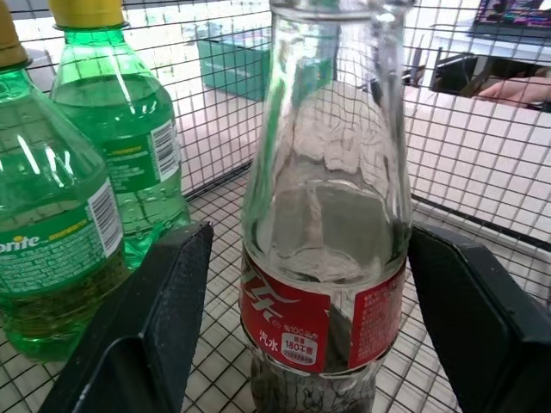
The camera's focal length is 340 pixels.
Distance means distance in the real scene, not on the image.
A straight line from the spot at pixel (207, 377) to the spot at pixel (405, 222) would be 14 cm long.
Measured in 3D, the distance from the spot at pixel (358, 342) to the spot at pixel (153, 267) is 6 cm.
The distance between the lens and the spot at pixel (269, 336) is 10 cm.
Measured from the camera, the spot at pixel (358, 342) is 9 cm away.
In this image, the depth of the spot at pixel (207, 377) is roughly 18 cm.
